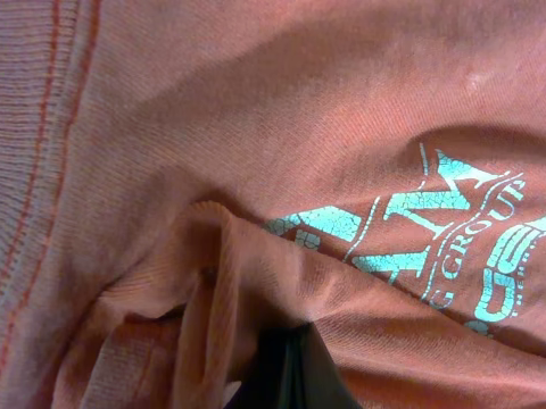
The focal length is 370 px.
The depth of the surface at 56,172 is 7.9cm.
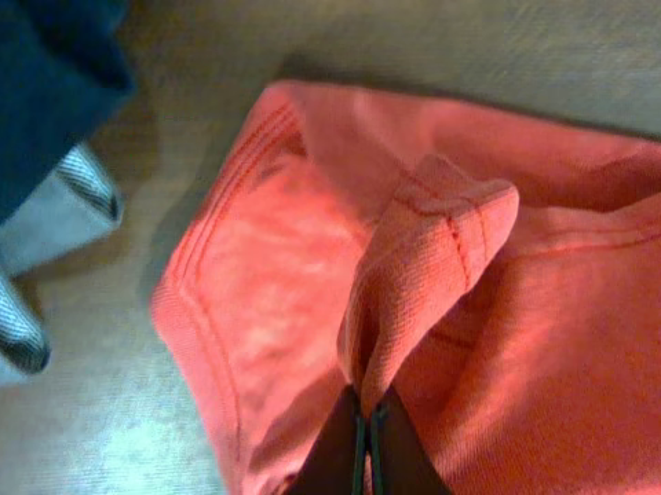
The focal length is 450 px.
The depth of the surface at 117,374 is 21.5cm.
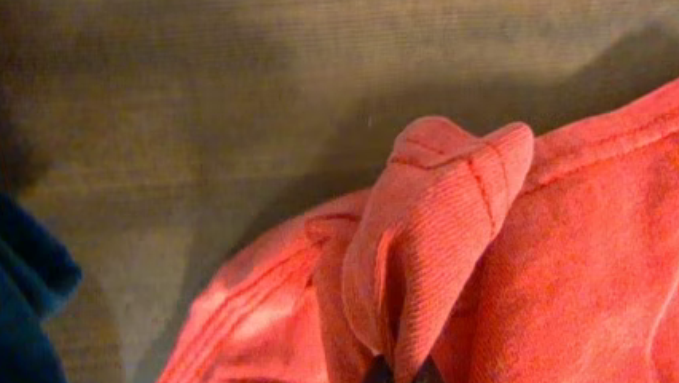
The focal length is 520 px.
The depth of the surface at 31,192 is 18.5cm.
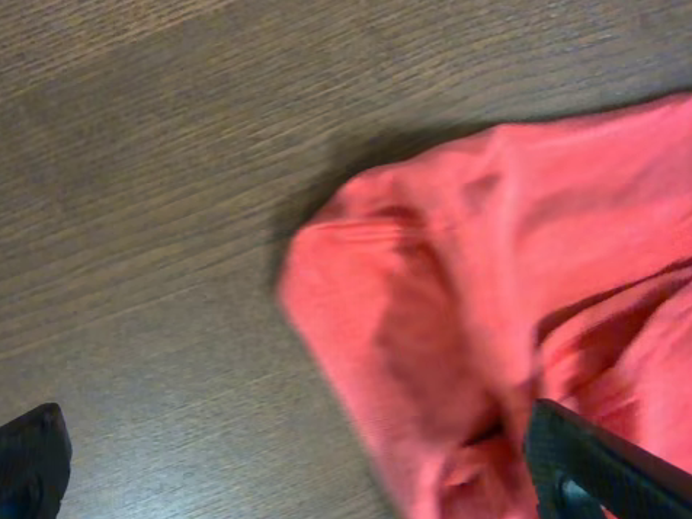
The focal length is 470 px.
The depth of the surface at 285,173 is 20.3cm.
